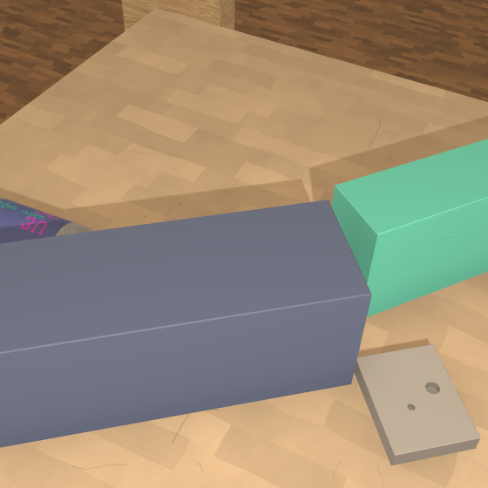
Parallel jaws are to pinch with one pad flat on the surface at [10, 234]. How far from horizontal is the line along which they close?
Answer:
49°
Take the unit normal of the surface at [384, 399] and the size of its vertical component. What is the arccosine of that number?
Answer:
0°
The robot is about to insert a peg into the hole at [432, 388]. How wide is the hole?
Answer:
1 cm
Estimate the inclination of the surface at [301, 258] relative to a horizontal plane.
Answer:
0°
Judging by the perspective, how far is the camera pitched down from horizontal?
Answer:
45°
